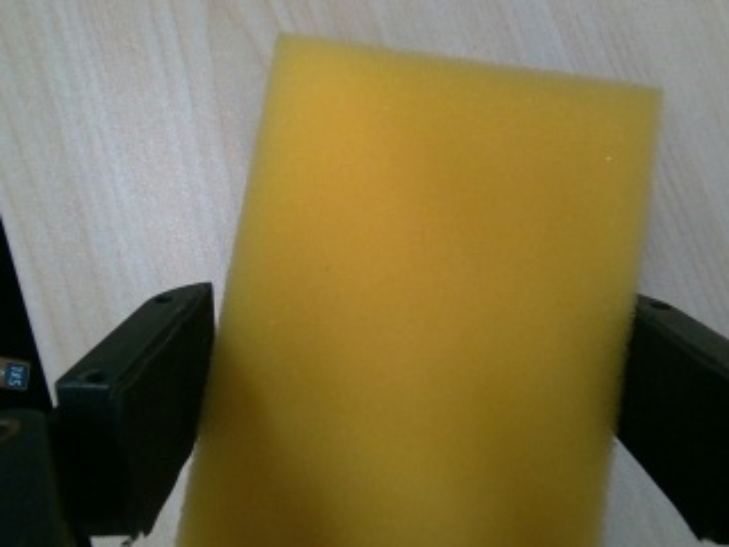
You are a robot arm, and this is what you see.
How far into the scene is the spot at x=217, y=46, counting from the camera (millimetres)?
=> approx. 124 millimetres
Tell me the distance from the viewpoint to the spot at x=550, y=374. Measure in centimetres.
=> approx. 7.8 centimetres
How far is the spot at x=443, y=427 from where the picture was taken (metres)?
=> approx. 0.077 metres
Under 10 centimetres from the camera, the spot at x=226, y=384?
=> yes
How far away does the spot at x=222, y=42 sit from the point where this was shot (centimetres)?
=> approx. 12.4 centimetres
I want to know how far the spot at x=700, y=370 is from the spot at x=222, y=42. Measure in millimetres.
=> approx. 123 millimetres
